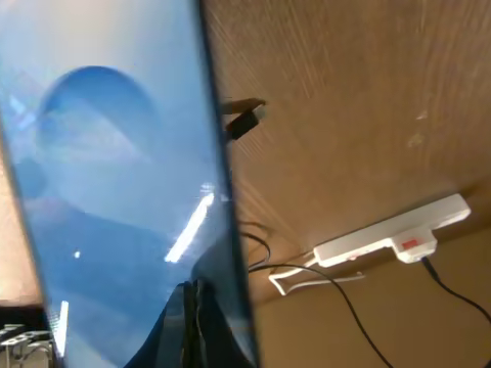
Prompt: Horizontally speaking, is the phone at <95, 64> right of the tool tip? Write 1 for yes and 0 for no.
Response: 0

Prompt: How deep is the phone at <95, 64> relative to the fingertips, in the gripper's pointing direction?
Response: 66 mm

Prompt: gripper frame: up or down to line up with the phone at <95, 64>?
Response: up

